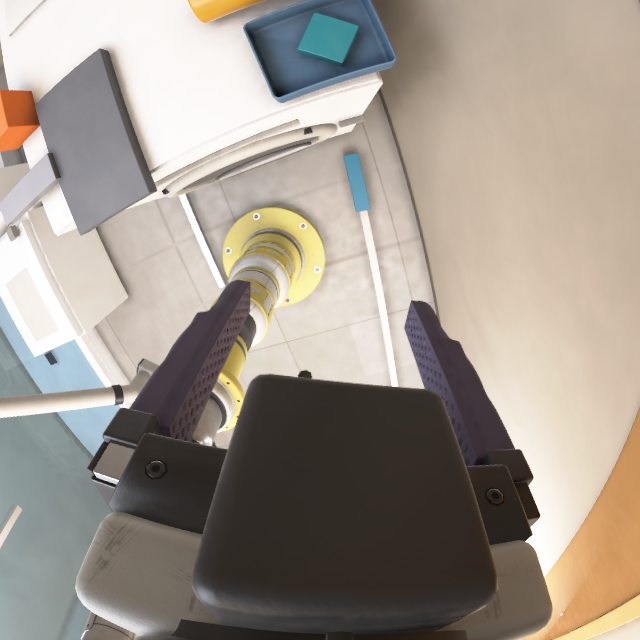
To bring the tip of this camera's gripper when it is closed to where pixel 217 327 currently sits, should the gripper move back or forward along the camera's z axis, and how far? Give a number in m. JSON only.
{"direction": "back", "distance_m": 0.047}

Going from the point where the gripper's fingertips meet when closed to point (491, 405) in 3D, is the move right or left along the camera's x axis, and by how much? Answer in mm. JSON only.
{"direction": "right", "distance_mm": 51}

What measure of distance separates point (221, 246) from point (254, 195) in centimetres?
26.0

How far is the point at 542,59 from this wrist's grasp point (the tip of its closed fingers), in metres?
0.339

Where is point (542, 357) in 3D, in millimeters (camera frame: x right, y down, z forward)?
(362, 61, 456)

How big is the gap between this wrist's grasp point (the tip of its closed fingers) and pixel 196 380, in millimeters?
88

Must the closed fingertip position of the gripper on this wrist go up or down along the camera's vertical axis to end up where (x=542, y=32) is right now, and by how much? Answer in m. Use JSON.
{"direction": "up", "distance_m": 0.270}

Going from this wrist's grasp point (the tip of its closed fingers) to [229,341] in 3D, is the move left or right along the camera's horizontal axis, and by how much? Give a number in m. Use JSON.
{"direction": "left", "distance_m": 0.042}

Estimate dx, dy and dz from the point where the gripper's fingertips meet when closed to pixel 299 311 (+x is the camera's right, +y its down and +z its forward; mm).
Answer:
(-95, -30, 1290)

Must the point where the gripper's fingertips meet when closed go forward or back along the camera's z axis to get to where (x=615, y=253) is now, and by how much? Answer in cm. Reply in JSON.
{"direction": "forward", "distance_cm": 5.7}

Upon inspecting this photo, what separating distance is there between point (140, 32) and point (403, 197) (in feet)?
3.539

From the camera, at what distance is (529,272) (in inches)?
17.22

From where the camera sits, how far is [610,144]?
17.9 centimetres

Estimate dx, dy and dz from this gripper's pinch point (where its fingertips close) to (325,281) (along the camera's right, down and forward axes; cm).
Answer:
(1.8, -15.4, 122.0)

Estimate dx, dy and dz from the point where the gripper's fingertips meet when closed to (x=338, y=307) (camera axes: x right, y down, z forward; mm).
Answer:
(75, -47, 1273)

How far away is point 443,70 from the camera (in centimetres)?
44.7

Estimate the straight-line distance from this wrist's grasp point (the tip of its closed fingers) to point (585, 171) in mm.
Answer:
298

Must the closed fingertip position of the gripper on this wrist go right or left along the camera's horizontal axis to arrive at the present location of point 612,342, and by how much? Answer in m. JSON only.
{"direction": "right", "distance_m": 0.309}

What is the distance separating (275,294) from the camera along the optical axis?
0.962 m

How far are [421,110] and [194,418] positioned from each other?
833 mm
